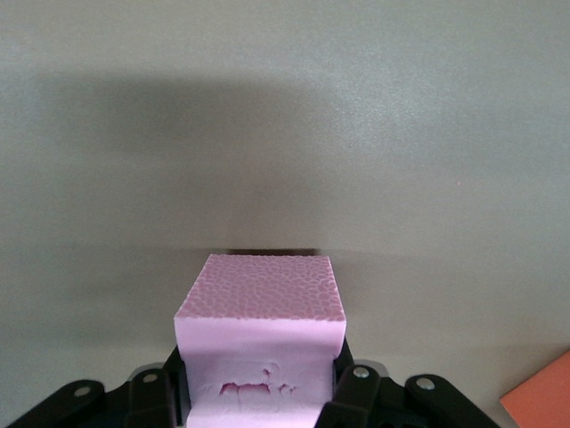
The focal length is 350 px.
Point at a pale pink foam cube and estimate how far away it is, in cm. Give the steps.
Location: (260, 321)
Edge pixels: (177, 341), (342, 341)
Size in pixels = 342 - 177 = 165 px
Actual size: about 5.7 cm
Depth = focal length * actual size / size in pixels = 350 * 5.7 / 165 = 12.1 cm
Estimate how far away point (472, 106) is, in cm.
16.7
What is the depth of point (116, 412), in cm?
10.3
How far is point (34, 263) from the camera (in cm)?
18.0
